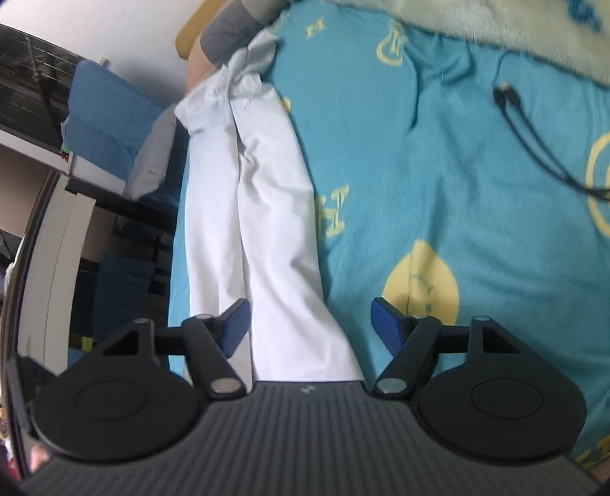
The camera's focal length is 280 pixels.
Query: Depth-wise, which is further back, the surface at 163,89 or the surface at 422,370?
Result: The surface at 163,89
Query: Estimate the distance between the camera and the surface at 363,275. Round it.
Result: 0.19 meters
Query: Can you measure the surface at 163,89 to the surface at 320,308? Round it.
Result: 1.40 meters
Query: what's the real distance the surface at 298,287 to the surface at 363,275
Round it.
Result: 0.05 meters
Query: How far is the surface at 356,207 from where the picture was taken? Round it.
Result: 0.22 meters
